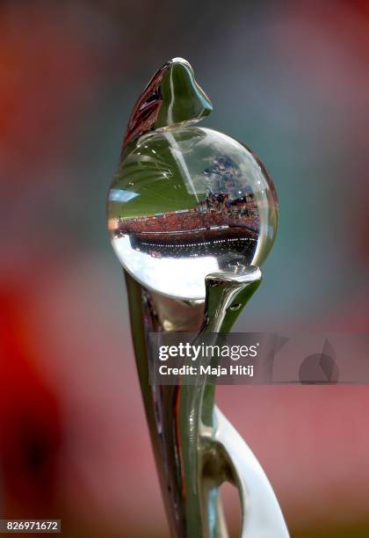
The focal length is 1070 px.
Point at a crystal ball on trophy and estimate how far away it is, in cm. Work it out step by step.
Location: (190, 209)
Edges: (119, 258), (258, 160)
Size in the image = sqrt((258 - 119)^2 + (258 - 160)^2) = 170 px
Actual size: about 9.8 cm
Depth = focal length * actual size / size in the image = 1070 * 9.8 / 170 = 61.7 cm
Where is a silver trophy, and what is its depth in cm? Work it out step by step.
Location: (191, 290)
Edges: (174, 61), (213, 536)
Size in the image = sqrt((213 - 174)^2 + (536 - 61)^2) = 477 px
Actual size: about 28.2 cm
Depth = focal length * actual size / size in the image = 1070 * 28.2 / 477 = 63.3 cm
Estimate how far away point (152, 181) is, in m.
0.618
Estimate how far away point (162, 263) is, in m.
0.616
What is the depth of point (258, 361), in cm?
76.2
